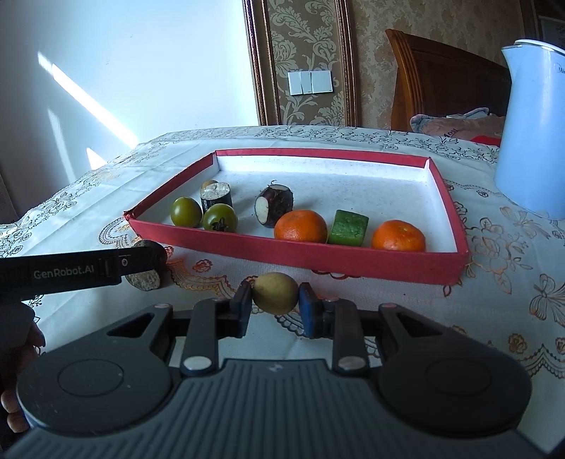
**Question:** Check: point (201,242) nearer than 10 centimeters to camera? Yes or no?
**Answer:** no

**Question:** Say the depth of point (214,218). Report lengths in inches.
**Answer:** 9.4

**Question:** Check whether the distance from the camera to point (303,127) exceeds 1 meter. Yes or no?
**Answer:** no

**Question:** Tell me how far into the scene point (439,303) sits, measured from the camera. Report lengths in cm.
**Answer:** 15.8

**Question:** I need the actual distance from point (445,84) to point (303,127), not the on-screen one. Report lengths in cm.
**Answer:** 98.1

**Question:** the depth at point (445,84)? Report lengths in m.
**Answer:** 0.971

